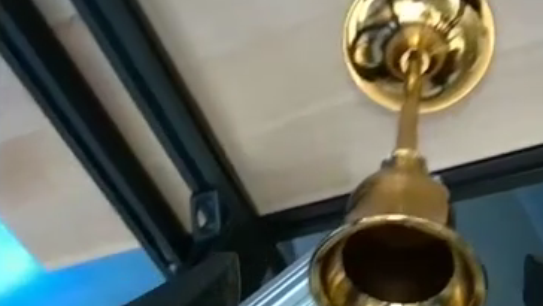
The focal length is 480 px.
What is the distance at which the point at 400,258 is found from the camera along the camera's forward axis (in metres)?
0.094

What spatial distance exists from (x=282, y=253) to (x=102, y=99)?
0.136 metres

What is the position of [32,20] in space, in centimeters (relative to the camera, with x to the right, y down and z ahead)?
(-12.1, -6.7, 27.2)

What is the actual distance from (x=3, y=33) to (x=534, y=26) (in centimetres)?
25.9

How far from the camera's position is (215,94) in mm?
270

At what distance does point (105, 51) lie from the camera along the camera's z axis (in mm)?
258

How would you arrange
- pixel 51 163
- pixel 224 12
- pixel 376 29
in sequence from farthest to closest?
1. pixel 51 163
2. pixel 224 12
3. pixel 376 29

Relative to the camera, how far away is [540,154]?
0.227 metres

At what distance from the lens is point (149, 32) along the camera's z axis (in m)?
0.259

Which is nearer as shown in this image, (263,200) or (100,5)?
(100,5)

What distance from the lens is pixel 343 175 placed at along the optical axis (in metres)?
0.270

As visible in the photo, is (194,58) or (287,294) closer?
(287,294)

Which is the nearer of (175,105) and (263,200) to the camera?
(175,105)

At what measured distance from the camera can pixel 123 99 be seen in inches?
11.35

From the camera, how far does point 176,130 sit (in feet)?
0.891

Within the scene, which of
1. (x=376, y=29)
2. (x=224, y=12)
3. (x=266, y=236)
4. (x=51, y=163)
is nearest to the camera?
(x=376, y=29)

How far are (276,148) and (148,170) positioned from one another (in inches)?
3.41

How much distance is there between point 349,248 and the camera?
0.094 m

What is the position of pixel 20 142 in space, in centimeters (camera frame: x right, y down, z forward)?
(-15.1, -0.5, 31.8)

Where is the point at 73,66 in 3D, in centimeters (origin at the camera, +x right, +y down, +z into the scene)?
(-10.7, -4.7, 28.6)

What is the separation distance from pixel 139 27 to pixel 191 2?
0.029 metres

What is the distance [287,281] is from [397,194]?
0.148m

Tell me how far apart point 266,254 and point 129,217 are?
9.7cm
